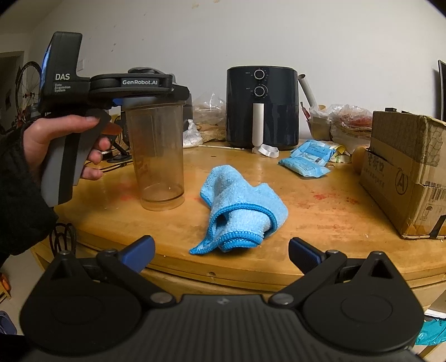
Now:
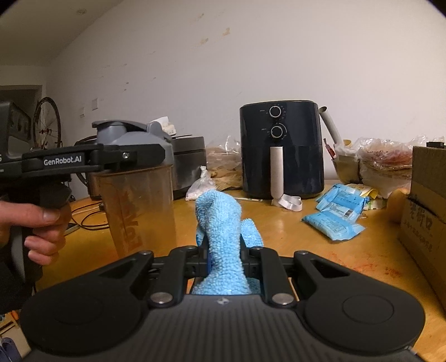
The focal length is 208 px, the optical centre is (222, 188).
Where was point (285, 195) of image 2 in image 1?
[264, 145]
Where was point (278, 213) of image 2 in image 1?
[258, 158]
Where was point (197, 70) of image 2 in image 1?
[186, 34]
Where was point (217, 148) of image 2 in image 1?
[201, 105]
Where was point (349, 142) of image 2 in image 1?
[323, 107]
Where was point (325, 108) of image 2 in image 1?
[303, 75]
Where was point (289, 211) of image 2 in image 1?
[267, 157]
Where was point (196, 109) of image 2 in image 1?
[183, 69]
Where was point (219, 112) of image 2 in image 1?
[205, 72]
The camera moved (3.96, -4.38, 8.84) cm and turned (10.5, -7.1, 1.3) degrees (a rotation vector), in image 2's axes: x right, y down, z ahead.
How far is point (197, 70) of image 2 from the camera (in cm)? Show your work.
Same point in image 1: (186, 34)
Lens distortion: too large to triangulate
Depth by eye ≈ 105.1 cm
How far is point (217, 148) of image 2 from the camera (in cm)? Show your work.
Same point in image 1: (201, 105)
Lens distortion: too large to triangulate
Depth by eye ≈ 92.3 cm
